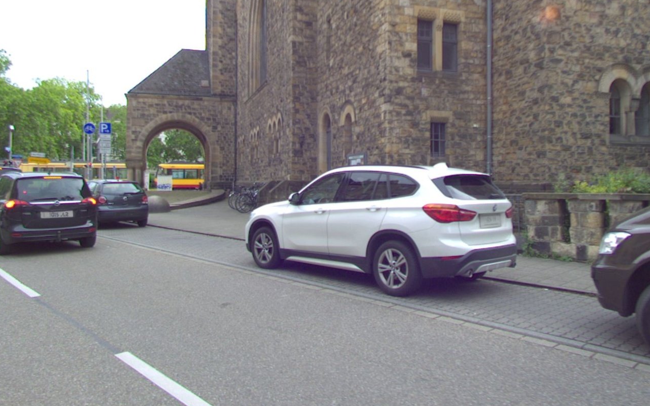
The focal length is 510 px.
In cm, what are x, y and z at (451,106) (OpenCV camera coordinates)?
(350, -260, 1389)

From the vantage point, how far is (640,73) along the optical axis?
12.9m

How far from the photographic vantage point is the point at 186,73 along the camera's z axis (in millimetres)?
35227

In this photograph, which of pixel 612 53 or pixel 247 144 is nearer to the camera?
pixel 612 53

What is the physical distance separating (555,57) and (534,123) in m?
1.62

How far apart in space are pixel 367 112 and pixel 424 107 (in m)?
1.80

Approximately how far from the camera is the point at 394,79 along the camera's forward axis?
528 inches

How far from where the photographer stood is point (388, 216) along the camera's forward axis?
6210 millimetres

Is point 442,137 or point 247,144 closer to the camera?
point 442,137

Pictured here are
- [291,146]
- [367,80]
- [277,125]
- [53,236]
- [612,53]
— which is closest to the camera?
[53,236]

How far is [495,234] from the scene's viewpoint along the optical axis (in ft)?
20.0

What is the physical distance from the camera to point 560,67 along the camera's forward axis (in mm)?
12118

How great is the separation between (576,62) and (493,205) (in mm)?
8341

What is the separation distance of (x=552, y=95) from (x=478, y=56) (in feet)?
9.07

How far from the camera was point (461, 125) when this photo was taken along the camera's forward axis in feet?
46.0

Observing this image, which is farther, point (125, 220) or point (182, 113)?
point (182, 113)

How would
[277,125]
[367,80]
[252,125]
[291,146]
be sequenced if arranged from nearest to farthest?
[367,80], [291,146], [277,125], [252,125]

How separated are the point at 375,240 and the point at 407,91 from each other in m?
8.10

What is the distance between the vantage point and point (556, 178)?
40.0 feet

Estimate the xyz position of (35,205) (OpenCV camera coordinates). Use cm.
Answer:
(-562, 4, 990)

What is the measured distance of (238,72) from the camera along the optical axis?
3336 centimetres

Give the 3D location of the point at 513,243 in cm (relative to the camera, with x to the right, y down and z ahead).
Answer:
(238, 49, 645)

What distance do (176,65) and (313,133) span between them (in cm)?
2012
